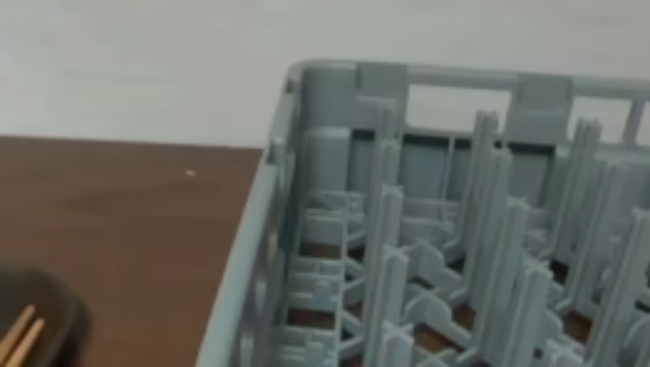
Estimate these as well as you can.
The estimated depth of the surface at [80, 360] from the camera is 0.373 metres.
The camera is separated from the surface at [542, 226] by 0.495 metres.
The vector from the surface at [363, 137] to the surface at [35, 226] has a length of 0.209 metres.
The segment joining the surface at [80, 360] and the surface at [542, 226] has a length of 0.279 metres.
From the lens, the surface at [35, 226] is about 0.484 metres away.
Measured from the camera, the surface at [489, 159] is 0.472 metres away.
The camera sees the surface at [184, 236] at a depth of 0.488 metres.
